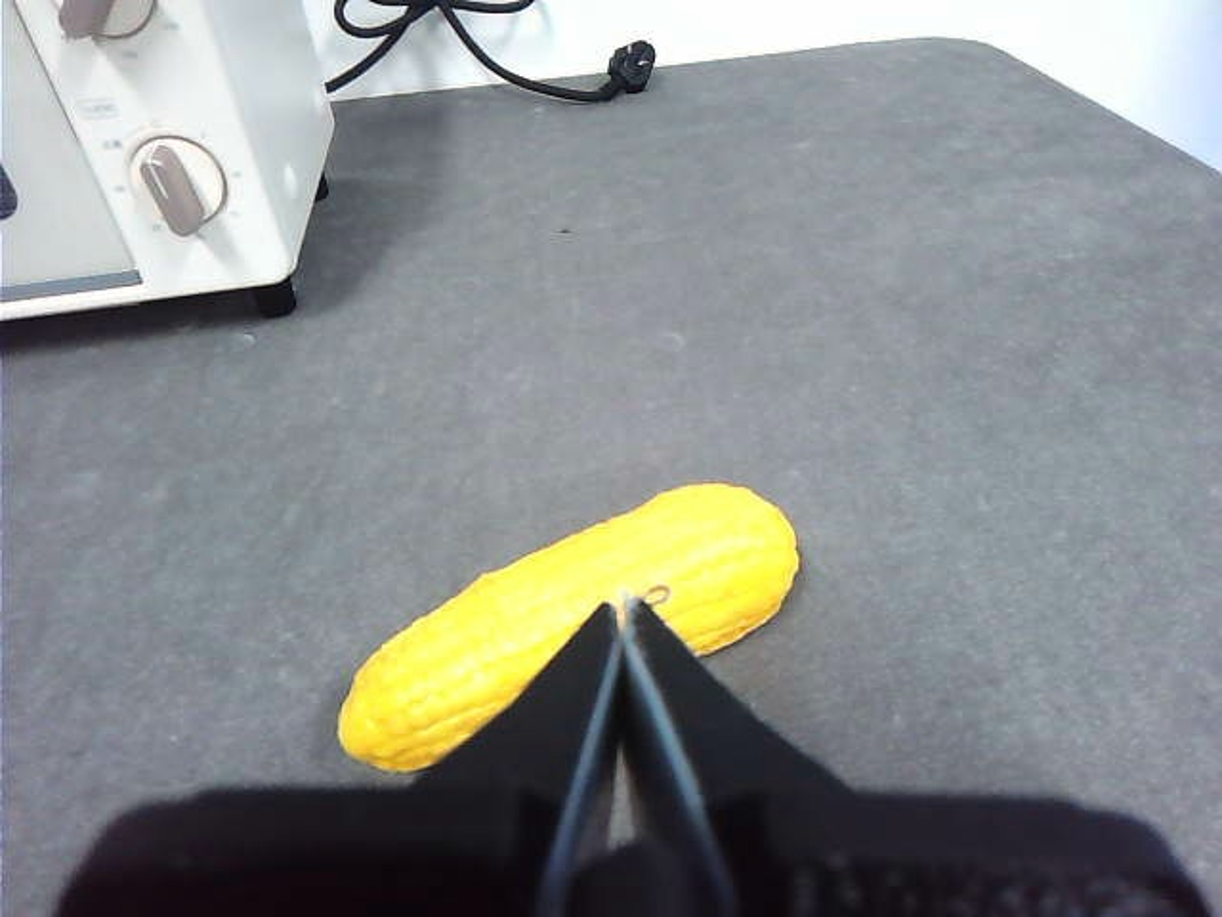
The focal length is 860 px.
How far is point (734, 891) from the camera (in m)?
0.066
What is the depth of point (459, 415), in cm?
35.7
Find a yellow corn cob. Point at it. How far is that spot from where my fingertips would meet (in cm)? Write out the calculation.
Where the fingertips would meet: at (625, 621), depth: about 13.4 cm
Yellow corn cob: at (711, 543), depth: about 23.9 cm
Ahead = object depth - fingertip depth = 23.9 - 13.4 = 10.5 cm
Right of the fingertips: about 2.4 cm
Down from the fingertips: about -0.1 cm
Straight-line distance = sqrt(ahead^2 + right^2 + down^2) = sqrt(10.5^2 + 2.4^2 + (-0.1)^2) = 10.8 cm
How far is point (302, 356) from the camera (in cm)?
39.6
